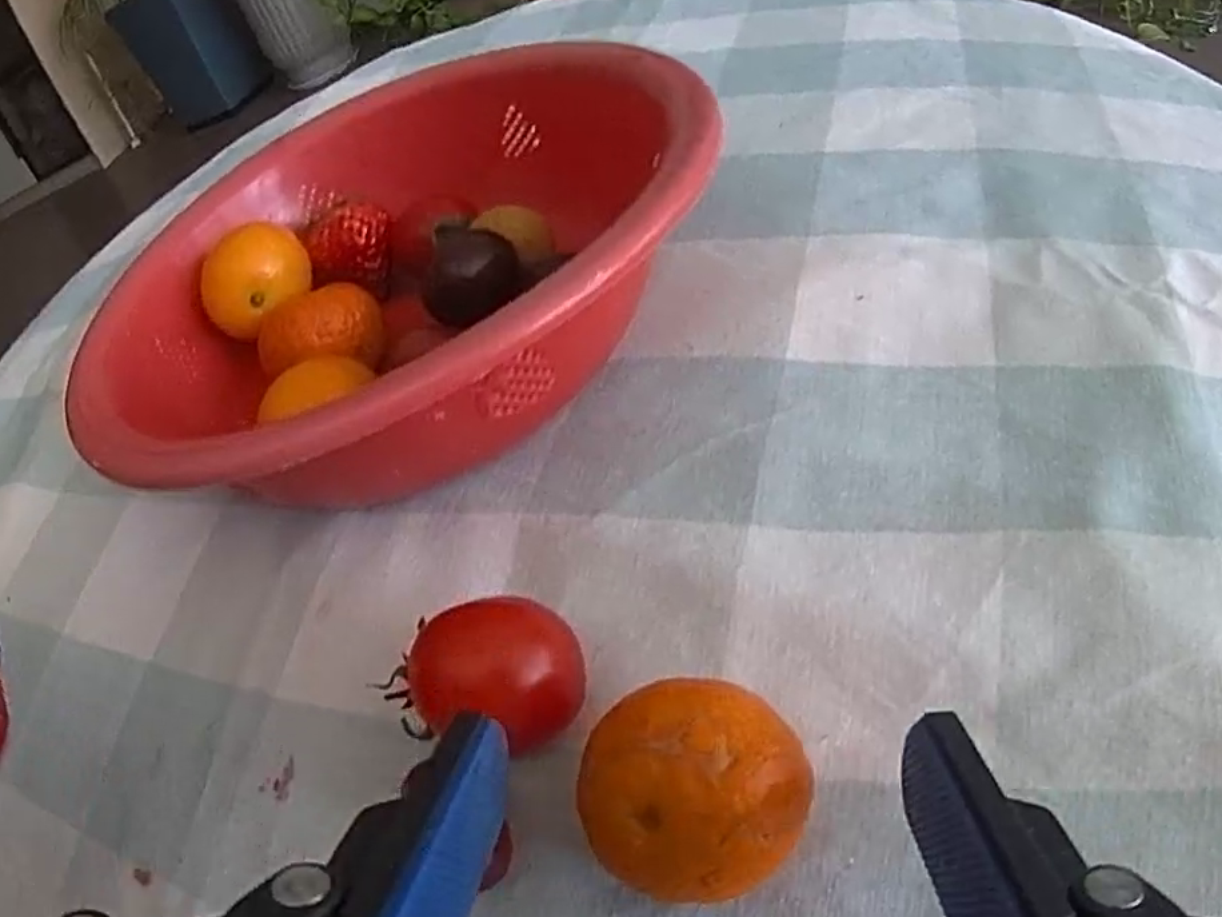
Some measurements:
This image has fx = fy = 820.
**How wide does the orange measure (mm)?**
~37 millimeters

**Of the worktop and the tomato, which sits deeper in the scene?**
the worktop

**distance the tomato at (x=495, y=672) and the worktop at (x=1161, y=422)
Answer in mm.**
~154 millimeters

